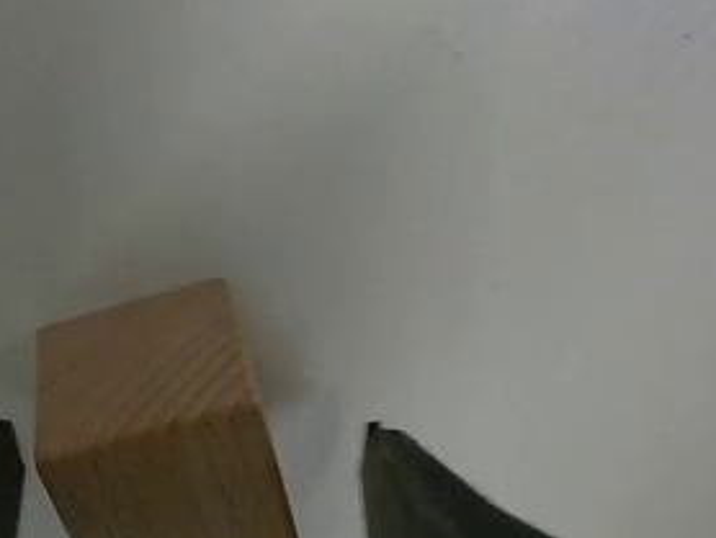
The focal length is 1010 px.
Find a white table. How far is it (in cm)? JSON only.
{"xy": [557, 39], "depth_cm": 13.4}
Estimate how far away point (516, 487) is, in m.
0.184
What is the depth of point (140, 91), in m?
0.130
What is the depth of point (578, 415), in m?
0.176
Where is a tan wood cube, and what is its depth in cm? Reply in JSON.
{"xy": [163, 436], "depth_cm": 12.8}
